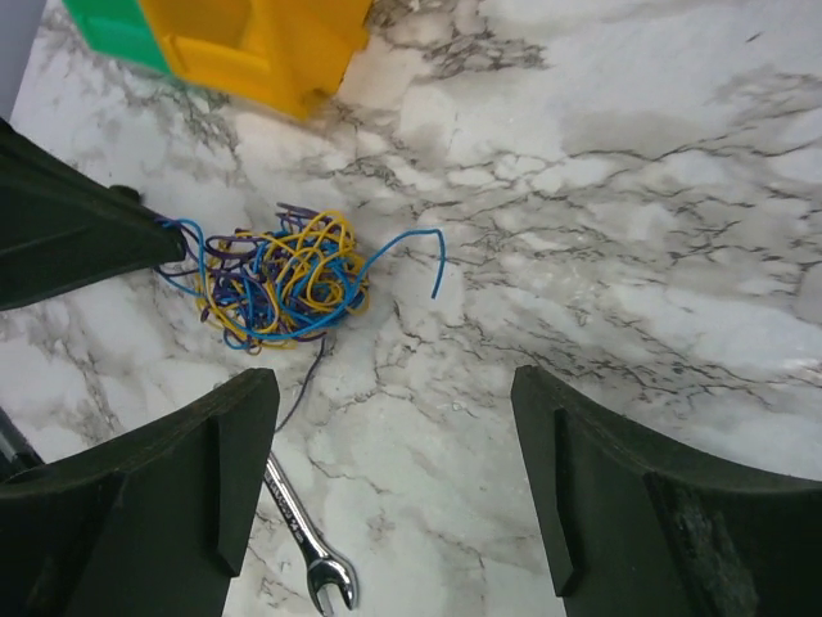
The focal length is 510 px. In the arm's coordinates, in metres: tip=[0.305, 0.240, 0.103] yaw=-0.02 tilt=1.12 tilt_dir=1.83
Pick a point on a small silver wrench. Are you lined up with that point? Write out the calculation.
Small silver wrench: pixel (329, 568)
Going straight down, the gripper lands at: (501, 384)
Error right in the image ≈ -0.096 m
Error up in the image ≈ -0.091 m
Image right, in the arm's axes = (cos(yaw), sin(yaw)) = (cos(-0.02), sin(-0.02)) = (1.000, -0.020)
Image up, in the arm's axes = (-sin(yaw), cos(yaw)) = (0.020, 1.000)
Move = error right × image right + error up × image up = -0.096 × (1.000, -0.020) + (-0.091) × (0.020, 1.000) = (-0.098, -0.089) m
Target = tip + move = (0.305, 0.240) + (-0.098, -0.089) = (0.207, 0.151) m
Length of the move = √((-0.098)² + (-0.089)²) = 0.132 m
Lined up (within 0.02 m)? 0.132 ≥ 0.02, so no
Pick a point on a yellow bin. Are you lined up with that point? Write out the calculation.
Yellow bin: pixel (280, 54)
Going straight down, the gripper lands at: (501, 384)
Error right in the image ≈ -0.084 m
Error up in the image ≈ 0.161 m
Image right, in the arm's axes = (cos(yaw), sin(yaw)) = (cos(-0.02), sin(-0.02)) = (1.000, -0.020)
Image up, in the arm's axes = (-sin(yaw), cos(yaw)) = (0.020, 1.000)
Move = error right × image right + error up × image up = -0.084 × (1.000, -0.020) + 0.161 × (0.020, 1.000) = (-0.081, 0.163) m
Target = tip + move = (0.305, 0.240) + (-0.081, 0.163) = (0.224, 0.403) m
Length of the move = √((-0.081)² + 0.163²) = 0.182 m
Lined up (within 0.02 m)? 0.182 ≥ 0.02, so no
